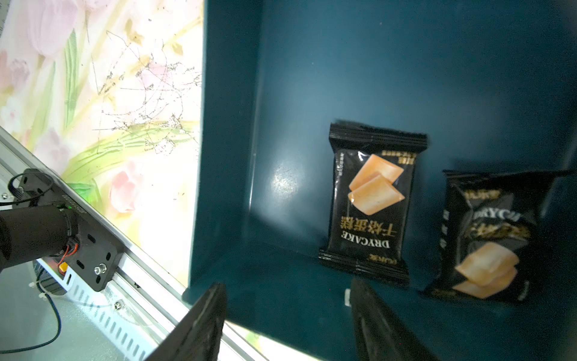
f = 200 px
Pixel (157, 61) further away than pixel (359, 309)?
Yes
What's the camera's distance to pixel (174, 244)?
About 252 millimeters
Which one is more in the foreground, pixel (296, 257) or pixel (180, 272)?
Pixel (296, 257)
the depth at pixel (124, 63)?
About 261 millimeters
